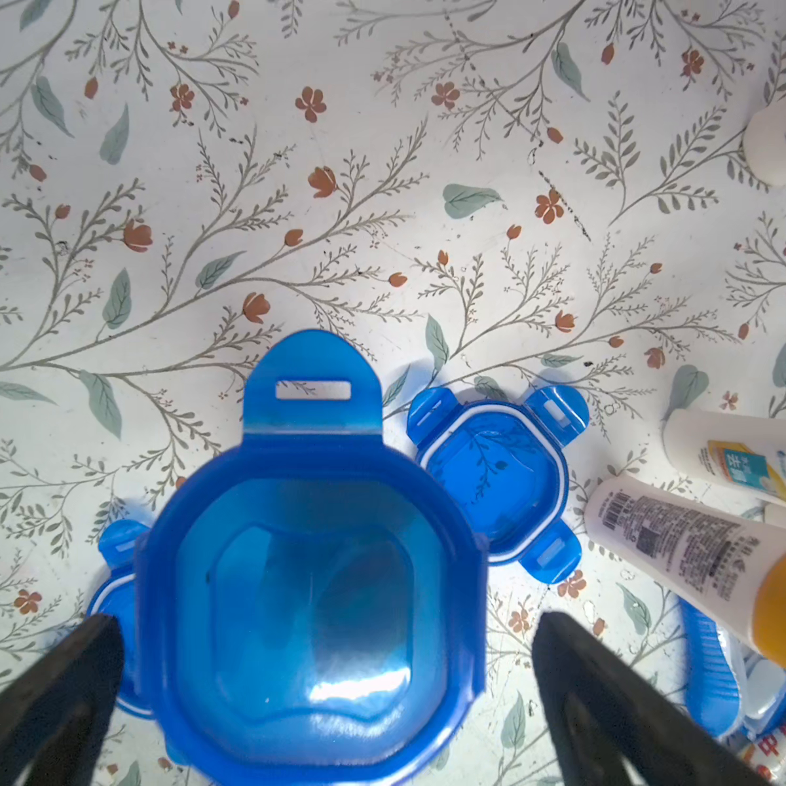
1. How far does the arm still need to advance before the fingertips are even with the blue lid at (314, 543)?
17 millimeters
